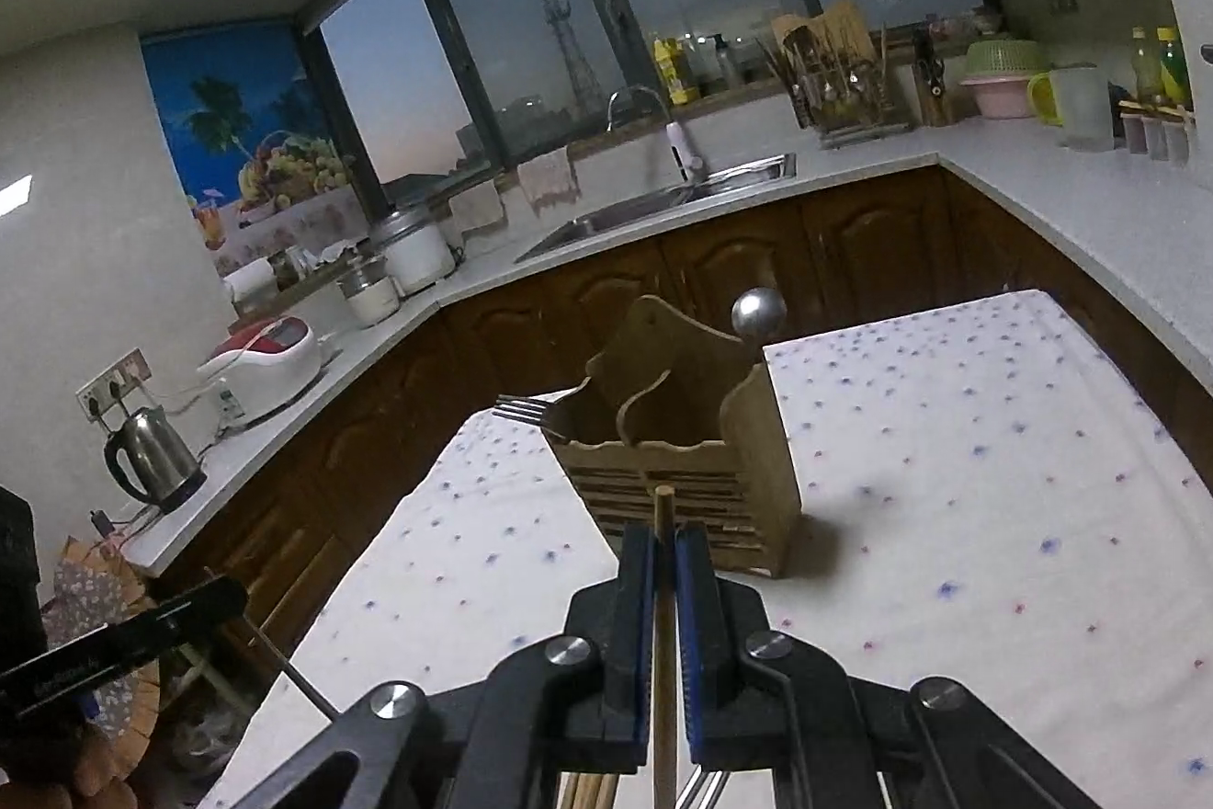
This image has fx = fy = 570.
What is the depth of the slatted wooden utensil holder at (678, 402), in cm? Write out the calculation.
Real size ~ 16.6 cm
Opposite edges: (560, 400), (790, 459)
Apparent size = sqrt((790 - 560)**2 + (459 - 400)**2) = 237 px
Depth = focal length * real size / apparent size = 570 * 16.6 / 237 = 39.9 cm
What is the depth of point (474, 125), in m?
2.00
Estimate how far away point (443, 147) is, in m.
2.07
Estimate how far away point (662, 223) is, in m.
1.32
